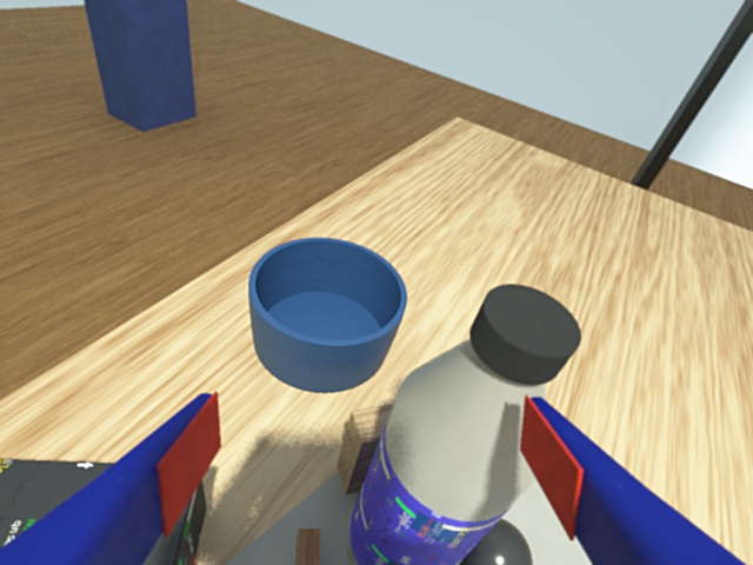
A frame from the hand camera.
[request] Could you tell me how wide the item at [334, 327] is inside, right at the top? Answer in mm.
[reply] 106
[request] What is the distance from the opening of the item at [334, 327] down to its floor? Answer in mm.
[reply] 54
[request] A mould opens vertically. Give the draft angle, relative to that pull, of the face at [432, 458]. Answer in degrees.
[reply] 24
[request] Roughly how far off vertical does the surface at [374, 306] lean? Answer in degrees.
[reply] 6
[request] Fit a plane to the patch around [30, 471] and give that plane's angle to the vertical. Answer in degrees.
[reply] 90
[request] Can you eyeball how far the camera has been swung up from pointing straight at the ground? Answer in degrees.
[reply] 50
